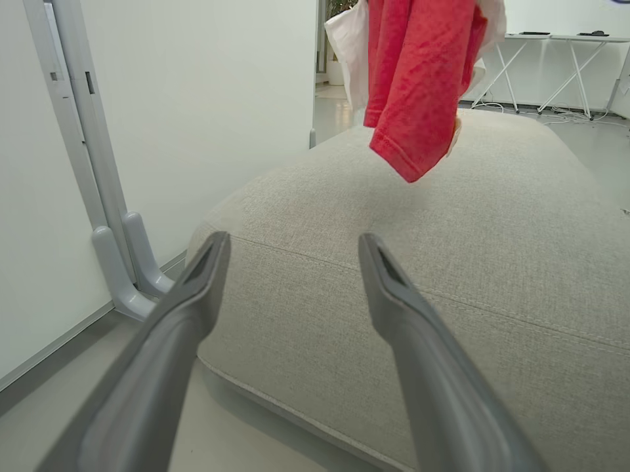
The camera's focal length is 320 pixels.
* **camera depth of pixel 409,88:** 29.0 cm
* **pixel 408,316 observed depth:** 7.7 cm
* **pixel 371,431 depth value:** 35.3 cm
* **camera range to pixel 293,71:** 110.4 cm
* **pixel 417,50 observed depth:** 28.8 cm
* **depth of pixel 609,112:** 285.2 cm
